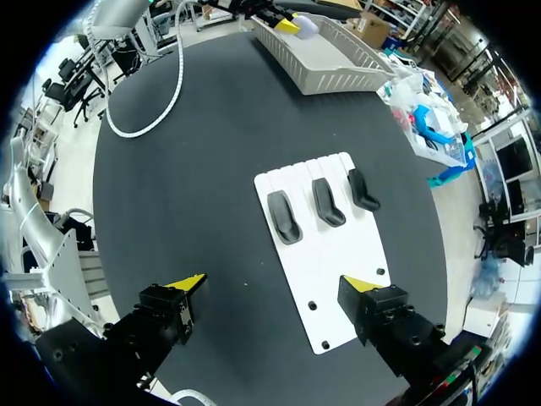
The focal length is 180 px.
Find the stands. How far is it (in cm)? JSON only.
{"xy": [328, 201], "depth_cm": 22.3}
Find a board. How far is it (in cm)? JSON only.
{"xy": [333, 279], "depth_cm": 23.4}
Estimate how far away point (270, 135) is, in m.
0.27
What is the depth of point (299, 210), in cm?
24.7
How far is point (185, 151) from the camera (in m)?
0.26
